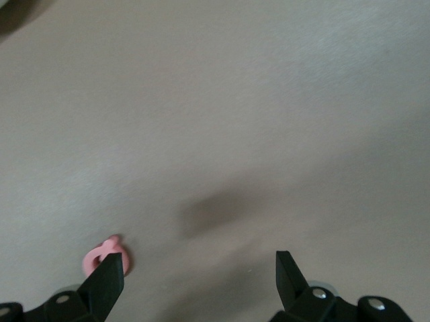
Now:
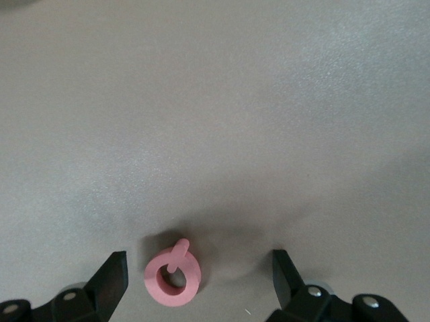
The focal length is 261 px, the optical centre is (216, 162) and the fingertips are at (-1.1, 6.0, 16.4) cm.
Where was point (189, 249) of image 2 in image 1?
[118, 242]
